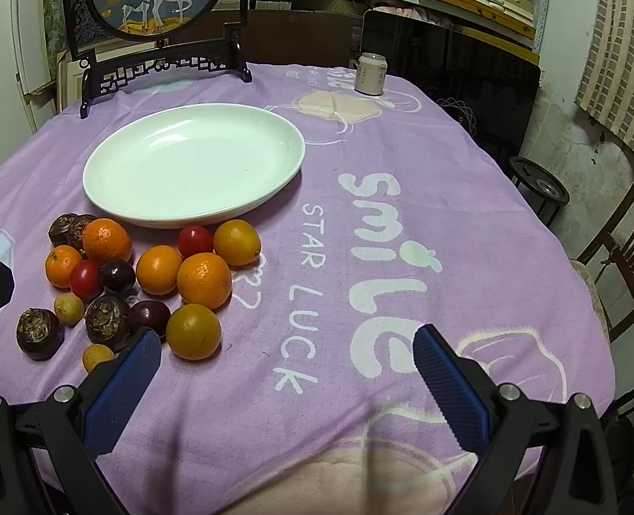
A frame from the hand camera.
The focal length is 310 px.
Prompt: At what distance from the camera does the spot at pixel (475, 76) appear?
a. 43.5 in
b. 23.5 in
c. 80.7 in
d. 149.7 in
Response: a

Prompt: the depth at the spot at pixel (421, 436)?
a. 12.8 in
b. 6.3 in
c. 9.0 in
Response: b

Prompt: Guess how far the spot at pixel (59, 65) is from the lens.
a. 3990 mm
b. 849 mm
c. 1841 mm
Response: b

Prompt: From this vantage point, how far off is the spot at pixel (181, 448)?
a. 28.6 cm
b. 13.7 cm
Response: b

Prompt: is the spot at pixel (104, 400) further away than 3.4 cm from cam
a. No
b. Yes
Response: b

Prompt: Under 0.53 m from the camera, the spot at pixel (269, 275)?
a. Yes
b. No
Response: a

